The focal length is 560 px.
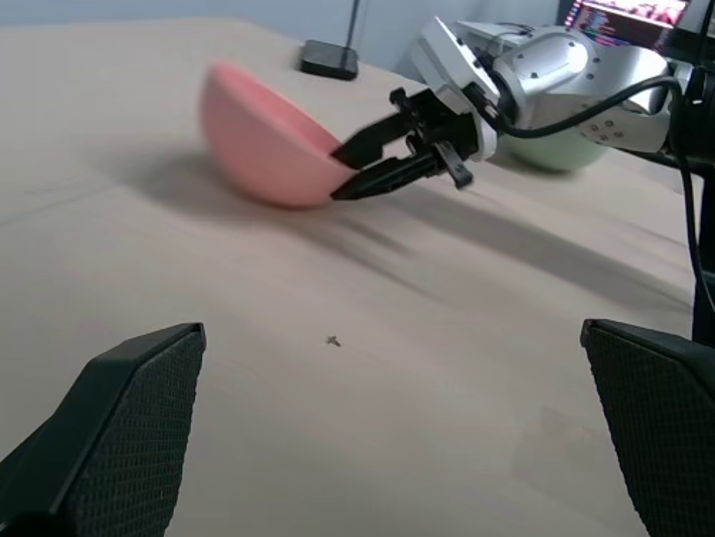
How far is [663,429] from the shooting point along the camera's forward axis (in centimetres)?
7.8

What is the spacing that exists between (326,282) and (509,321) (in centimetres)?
11.4

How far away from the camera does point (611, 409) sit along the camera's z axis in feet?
0.303

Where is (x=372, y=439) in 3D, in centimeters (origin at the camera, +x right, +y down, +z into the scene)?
(0.7, 7.6, 24.6)

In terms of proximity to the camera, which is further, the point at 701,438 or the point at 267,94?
the point at 267,94

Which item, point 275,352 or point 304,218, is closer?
point 275,352

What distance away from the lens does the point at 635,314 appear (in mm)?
385

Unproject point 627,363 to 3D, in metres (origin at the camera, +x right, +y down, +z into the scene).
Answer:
(0.042, 0.015, 0.088)

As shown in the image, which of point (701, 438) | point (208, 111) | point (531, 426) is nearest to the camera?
point (701, 438)

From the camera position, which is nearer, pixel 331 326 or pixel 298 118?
pixel 331 326

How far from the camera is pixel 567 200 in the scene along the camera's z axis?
21.30 inches

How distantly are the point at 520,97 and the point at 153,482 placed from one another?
0.358 metres

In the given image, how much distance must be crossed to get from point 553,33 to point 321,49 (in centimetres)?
49.9

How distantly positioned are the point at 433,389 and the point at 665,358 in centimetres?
20.8

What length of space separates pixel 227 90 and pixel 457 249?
0.625 feet

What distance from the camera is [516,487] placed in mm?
241

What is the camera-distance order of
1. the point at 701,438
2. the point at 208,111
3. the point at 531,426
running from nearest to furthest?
the point at 701,438
the point at 531,426
the point at 208,111

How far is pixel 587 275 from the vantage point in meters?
0.419

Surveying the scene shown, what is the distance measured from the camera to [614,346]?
0.093 m

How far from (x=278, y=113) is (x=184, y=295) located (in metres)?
0.195

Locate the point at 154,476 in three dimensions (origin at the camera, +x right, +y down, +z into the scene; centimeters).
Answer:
(-2.8, 2.8, 7.5)

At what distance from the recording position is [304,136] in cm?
44.7

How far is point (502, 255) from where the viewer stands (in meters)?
0.416
